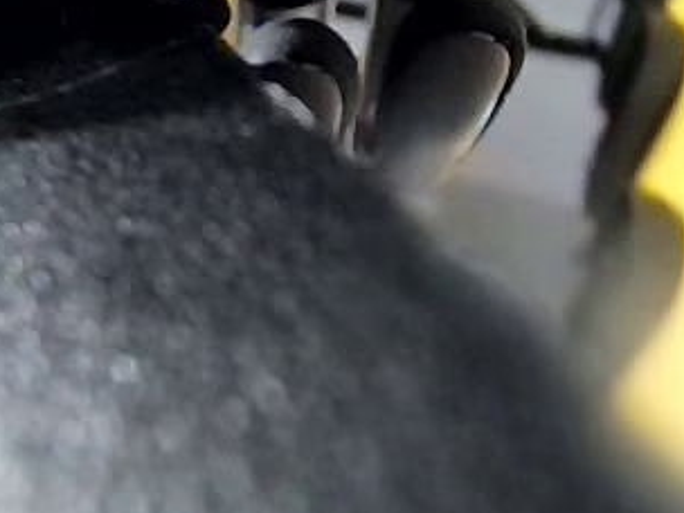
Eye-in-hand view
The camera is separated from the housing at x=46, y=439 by 44 mm.
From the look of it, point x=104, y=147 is 57 mm from the camera.
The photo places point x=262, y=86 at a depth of 65 mm.
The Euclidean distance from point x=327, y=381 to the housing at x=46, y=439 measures 20 mm.
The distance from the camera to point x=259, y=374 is 50 mm.
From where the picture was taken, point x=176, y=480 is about 45 mm away.
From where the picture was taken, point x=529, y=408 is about 54 mm away.
